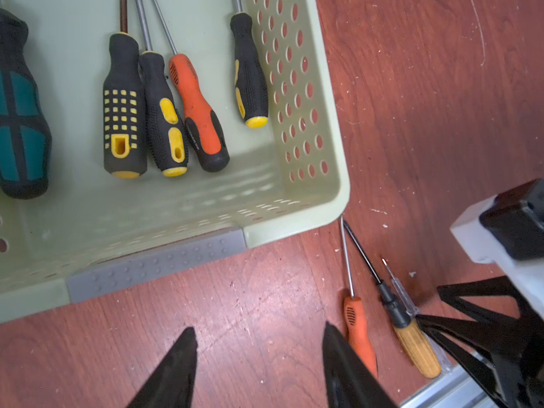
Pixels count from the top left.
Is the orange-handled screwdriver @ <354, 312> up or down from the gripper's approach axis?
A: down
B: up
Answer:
A
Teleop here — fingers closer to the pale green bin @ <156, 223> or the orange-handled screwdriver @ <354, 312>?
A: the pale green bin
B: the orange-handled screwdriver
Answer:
A
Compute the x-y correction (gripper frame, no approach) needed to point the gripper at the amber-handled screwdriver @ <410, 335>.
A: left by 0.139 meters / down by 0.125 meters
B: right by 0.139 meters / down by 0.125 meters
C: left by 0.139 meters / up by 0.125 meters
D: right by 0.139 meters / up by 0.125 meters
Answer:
B
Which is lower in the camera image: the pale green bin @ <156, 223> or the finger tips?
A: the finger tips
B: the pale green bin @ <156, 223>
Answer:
A
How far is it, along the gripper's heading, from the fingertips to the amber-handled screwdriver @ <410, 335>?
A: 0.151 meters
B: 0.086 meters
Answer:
B
